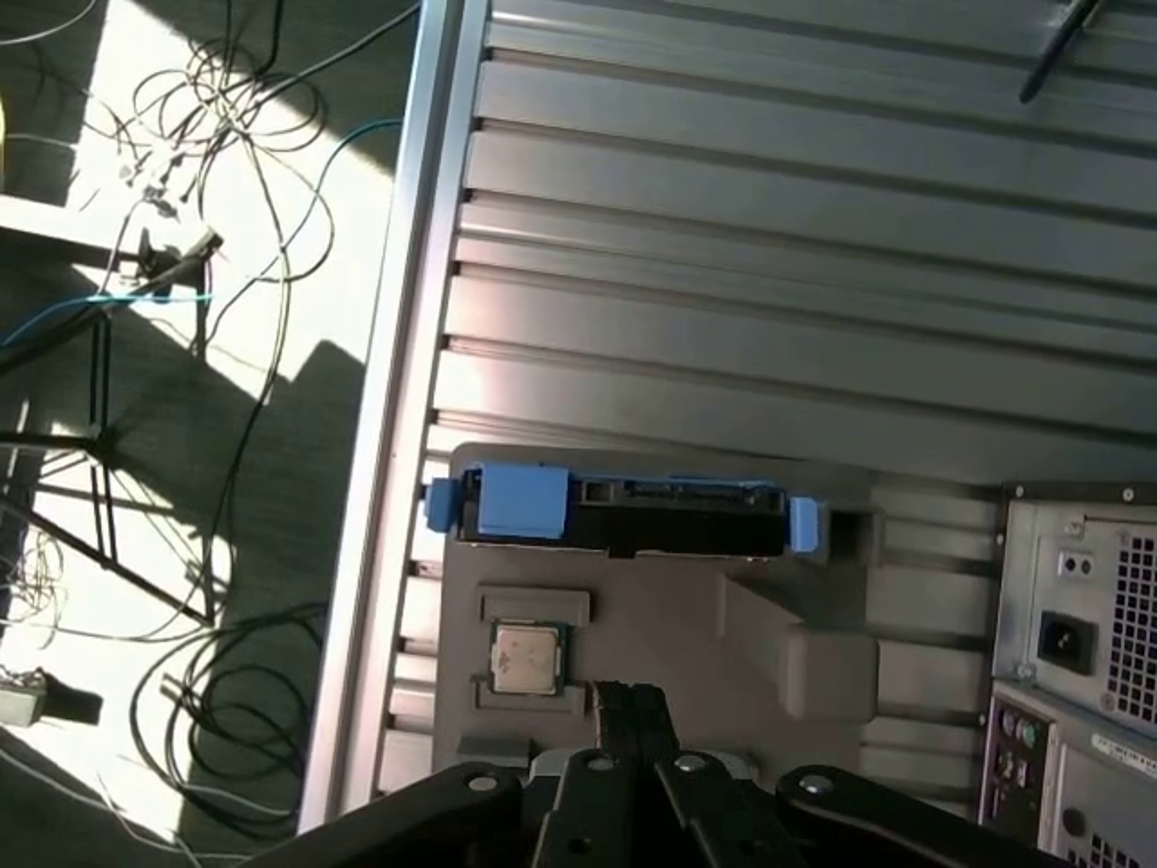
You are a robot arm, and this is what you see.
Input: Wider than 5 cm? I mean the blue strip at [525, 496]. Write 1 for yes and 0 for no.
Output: 0
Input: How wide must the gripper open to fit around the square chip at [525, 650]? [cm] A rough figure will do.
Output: 3 cm.
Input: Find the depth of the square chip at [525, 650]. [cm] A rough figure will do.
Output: 35 cm.
